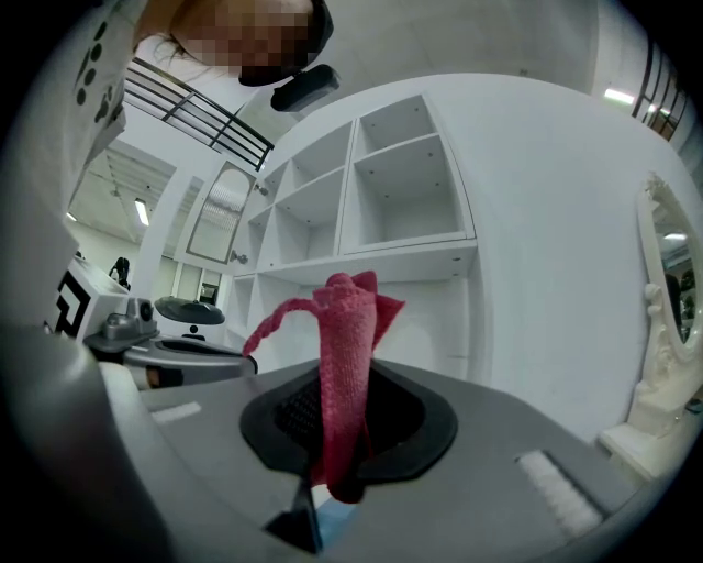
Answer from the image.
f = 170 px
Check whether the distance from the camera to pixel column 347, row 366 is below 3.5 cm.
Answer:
No.
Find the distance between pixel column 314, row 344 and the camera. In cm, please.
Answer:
65.1
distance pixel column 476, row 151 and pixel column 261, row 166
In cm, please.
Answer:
274.2
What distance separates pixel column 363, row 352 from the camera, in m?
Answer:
0.078
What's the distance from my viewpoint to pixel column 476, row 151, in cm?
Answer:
47.0
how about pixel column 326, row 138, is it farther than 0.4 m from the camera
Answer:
Yes.
